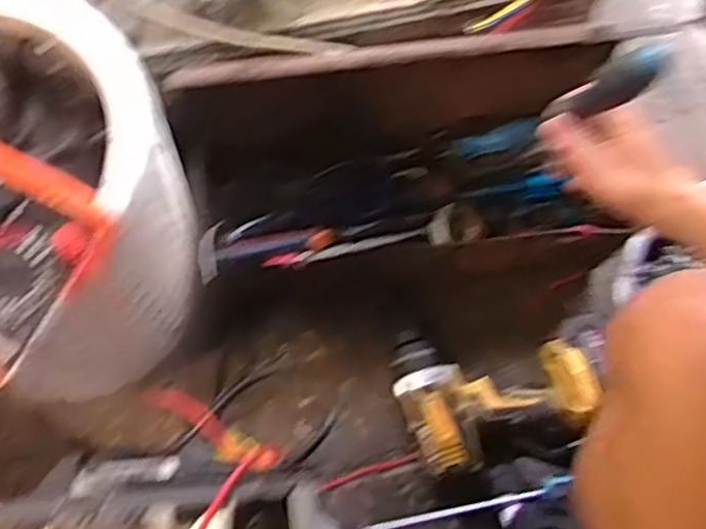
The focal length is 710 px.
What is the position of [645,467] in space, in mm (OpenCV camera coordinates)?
(169, 120, 441)

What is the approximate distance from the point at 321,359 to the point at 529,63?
1.461 feet

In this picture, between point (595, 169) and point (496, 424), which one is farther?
point (496, 424)

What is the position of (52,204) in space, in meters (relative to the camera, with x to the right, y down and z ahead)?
(-0.199, -0.040, 0.450)

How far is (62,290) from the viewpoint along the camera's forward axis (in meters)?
0.416

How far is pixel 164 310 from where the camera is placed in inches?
25.58

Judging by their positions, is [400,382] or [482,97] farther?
[482,97]

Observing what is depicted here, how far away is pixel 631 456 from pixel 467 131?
18.88 inches

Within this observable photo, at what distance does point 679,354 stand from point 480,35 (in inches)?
15.94

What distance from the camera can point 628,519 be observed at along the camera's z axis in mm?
464

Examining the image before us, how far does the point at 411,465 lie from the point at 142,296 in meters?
0.369

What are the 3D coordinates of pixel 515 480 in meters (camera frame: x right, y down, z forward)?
(0.163, 0.222, 0.752)

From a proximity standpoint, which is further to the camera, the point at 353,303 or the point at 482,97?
the point at 482,97

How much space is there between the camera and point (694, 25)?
3.378 feet

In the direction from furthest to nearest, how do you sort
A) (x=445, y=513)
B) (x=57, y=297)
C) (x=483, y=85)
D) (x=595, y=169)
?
(x=483, y=85) → (x=445, y=513) → (x=595, y=169) → (x=57, y=297)

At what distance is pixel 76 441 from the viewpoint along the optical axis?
789 mm

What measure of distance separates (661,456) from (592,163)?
0.907 ft

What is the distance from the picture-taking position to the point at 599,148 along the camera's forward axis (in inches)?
24.50

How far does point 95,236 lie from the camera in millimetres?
438

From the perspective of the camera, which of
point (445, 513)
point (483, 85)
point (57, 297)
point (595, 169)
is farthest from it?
point (483, 85)

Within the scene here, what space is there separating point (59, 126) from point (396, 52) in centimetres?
32.3

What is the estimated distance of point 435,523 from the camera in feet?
2.522

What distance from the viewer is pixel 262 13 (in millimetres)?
799
